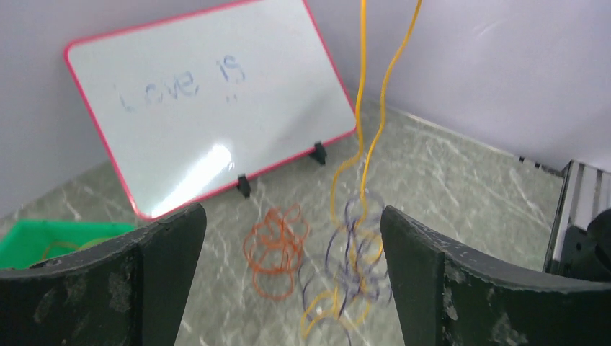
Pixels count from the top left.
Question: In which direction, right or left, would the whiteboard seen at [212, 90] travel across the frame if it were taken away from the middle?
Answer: left

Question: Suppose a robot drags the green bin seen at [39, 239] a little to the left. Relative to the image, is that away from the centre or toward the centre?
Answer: away from the centre

